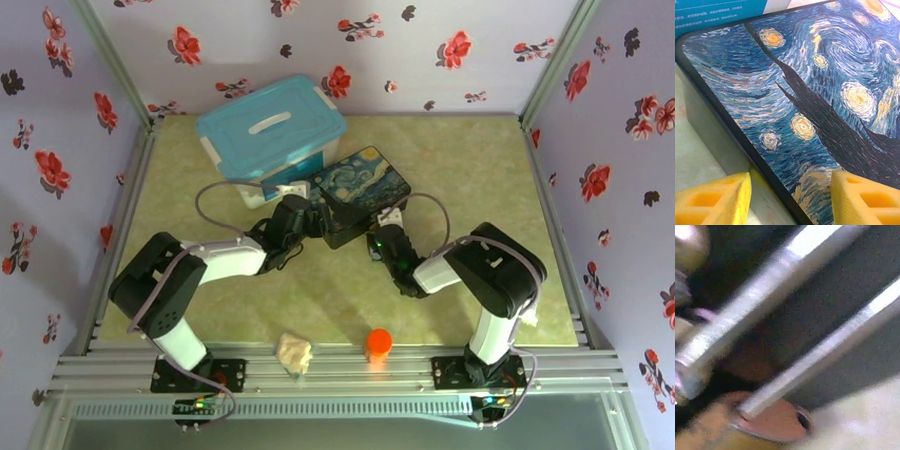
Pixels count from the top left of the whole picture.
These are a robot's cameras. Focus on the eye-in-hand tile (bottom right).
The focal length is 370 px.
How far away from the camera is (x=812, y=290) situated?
67mm

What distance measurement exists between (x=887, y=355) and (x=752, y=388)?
41 millimetres

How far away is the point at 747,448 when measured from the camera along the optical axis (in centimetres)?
7.8

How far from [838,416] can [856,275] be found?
5.5cm

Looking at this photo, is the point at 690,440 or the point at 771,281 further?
the point at 690,440

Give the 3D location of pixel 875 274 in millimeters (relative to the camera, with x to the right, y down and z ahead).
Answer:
(17, -12, 71)

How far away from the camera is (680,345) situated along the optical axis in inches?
2.42

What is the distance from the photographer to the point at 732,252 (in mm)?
57

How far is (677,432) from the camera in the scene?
0.276ft

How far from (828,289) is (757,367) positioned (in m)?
0.022

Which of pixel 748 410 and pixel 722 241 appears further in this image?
pixel 748 410

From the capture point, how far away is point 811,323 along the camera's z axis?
0.244 ft

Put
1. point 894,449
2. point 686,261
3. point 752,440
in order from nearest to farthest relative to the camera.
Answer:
point 686,261 → point 752,440 → point 894,449

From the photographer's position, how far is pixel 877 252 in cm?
6.6

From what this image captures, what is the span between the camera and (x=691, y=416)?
0.269 feet

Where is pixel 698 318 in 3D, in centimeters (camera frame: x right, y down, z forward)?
(-1.5, -0.3, 6.1)

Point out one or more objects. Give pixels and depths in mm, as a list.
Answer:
- padlock [730, 444]: 76 mm
